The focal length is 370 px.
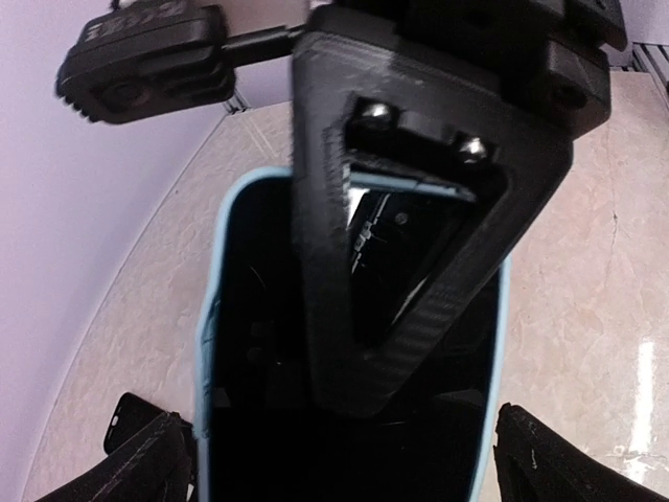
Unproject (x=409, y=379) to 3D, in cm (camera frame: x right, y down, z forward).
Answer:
(1.7, 3.0, 8.2)

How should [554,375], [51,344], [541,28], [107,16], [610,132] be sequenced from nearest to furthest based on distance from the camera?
[541,28] → [107,16] → [554,375] → [610,132] → [51,344]

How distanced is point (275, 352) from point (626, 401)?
0.227m

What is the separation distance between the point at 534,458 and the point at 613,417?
166 mm

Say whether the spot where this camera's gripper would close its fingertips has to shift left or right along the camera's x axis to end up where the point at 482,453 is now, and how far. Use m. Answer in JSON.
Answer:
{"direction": "right", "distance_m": 0.036}

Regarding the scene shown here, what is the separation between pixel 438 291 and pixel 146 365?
0.385 meters

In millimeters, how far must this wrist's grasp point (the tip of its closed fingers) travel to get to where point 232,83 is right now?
107

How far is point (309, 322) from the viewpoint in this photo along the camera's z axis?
0.244ft

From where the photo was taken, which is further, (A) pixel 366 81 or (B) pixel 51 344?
(B) pixel 51 344

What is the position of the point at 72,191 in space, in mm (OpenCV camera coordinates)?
(-394, -90, 451)

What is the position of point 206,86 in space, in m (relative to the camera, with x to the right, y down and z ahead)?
(-0.036, -0.047, 0.093)

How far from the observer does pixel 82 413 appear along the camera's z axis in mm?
360

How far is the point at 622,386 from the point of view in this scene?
0.577 ft

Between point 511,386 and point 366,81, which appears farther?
point 511,386

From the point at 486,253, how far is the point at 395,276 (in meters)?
0.022

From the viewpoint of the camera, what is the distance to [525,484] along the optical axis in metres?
0.077

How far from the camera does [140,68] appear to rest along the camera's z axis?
8.1cm

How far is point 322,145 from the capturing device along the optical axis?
6.9 centimetres

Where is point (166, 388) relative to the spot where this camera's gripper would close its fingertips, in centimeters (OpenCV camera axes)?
(-17.2, 8.7, 23.5)

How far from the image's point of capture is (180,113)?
616 mm

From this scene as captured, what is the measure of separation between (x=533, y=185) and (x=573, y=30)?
3.5 centimetres

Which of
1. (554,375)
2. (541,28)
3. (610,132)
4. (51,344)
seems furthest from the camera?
(51,344)

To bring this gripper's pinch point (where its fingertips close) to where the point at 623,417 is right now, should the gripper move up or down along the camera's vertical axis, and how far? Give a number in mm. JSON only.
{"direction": "down", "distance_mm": 53}

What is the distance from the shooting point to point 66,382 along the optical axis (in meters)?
0.408

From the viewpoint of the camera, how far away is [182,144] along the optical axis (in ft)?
2.059

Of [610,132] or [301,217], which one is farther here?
[610,132]
